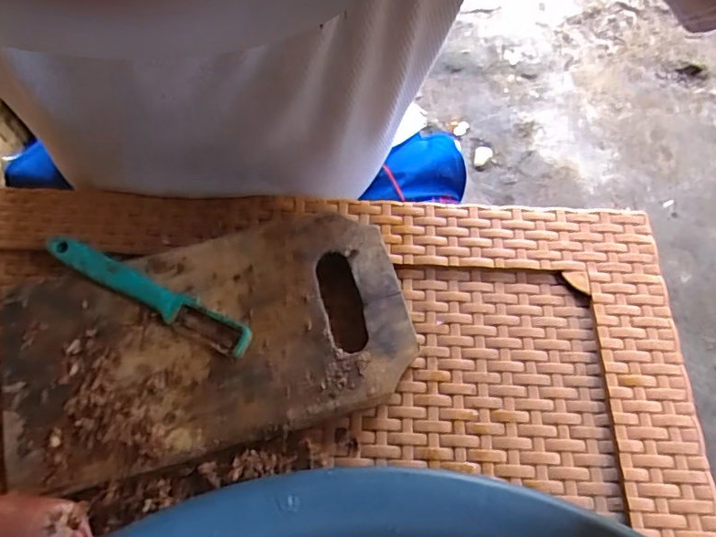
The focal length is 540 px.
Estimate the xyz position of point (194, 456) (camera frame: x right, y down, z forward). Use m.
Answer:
(-0.108, 0.124, 0.353)

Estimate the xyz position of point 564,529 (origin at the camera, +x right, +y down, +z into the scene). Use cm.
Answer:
(7.0, 8.9, 18.3)

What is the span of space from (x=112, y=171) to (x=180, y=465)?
23.6 centimetres

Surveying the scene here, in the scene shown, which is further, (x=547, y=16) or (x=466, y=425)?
(x=547, y=16)

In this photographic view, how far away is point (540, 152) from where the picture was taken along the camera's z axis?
4.621ft

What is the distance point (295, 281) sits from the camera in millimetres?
396

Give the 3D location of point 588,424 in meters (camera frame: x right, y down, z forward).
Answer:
(0.161, 0.109, 0.374)

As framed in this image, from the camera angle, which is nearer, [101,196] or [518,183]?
[101,196]

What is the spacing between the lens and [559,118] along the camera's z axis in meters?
1.471

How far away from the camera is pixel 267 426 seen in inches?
14.03

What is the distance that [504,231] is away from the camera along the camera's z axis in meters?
0.437

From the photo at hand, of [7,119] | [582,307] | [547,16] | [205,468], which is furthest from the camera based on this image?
[547,16]

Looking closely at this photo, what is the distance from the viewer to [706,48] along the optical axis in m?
1.583

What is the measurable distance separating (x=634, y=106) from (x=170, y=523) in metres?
1.654

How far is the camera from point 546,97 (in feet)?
4.941

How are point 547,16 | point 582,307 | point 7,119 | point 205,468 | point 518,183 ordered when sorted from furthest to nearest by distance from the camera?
point 547,16 → point 518,183 → point 7,119 → point 582,307 → point 205,468

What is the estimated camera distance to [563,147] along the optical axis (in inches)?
55.81

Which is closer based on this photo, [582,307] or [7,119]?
[582,307]

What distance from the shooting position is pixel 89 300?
1.282 feet

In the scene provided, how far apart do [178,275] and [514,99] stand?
4.393ft

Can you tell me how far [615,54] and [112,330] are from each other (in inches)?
66.06

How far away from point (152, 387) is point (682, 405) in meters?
0.365

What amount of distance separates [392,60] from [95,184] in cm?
28.7
